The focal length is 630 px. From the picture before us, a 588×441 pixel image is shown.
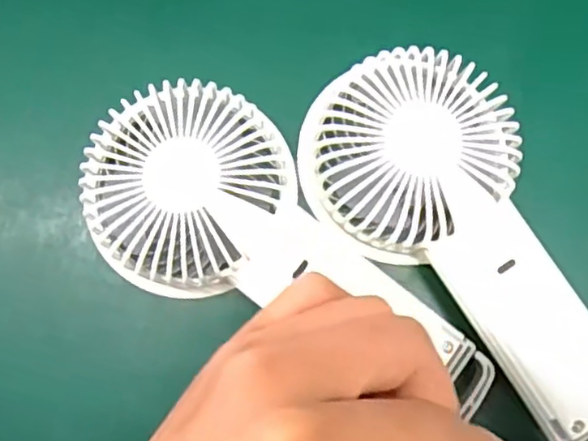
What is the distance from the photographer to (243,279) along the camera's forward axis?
0.244m

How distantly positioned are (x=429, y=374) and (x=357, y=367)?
2.5 cm

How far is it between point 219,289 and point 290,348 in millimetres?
91

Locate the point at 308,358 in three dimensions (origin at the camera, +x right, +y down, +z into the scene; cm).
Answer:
(0.4, 3.9, 18.2)

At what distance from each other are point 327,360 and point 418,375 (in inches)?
1.21

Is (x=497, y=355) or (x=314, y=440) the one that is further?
(x=497, y=355)

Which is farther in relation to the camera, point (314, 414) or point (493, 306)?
point (493, 306)

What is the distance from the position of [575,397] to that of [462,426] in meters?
0.074

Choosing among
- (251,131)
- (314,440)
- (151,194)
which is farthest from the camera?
(251,131)

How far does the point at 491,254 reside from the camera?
9.66 inches

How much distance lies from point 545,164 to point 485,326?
3.42 inches

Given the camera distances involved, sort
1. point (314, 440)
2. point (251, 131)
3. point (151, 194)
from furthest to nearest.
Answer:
point (251, 131) > point (151, 194) > point (314, 440)

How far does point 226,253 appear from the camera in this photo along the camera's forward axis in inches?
9.40

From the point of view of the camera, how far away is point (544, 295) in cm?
25.0

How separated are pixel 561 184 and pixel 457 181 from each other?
2.86 inches

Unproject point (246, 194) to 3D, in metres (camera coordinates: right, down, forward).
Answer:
(-0.018, -0.010, 0.242)

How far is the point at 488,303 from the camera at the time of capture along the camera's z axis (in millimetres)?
246

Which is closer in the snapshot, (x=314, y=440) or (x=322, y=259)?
(x=314, y=440)

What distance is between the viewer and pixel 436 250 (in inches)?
9.78

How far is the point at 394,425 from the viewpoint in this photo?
17.5 centimetres

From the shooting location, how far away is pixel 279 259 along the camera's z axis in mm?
243

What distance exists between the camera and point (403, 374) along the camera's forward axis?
194 millimetres

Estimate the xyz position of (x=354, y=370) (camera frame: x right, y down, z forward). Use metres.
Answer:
(0.017, 0.043, 0.187)
